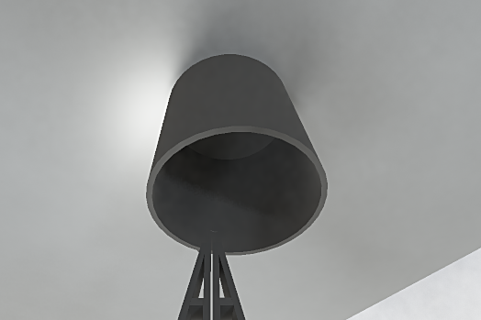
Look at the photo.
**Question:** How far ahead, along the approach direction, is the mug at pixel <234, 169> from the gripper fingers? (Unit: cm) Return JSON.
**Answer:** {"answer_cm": 10.2}

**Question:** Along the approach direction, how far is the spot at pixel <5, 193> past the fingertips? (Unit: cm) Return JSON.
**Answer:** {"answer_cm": 11.8}

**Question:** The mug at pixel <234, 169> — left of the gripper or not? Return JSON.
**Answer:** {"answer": false}

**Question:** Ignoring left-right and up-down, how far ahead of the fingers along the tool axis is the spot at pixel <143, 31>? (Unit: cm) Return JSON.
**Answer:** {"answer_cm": 11.7}

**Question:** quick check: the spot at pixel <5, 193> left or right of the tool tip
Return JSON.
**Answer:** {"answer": "left"}

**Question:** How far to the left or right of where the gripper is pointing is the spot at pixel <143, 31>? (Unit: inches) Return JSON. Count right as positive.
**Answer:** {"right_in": -1.7}

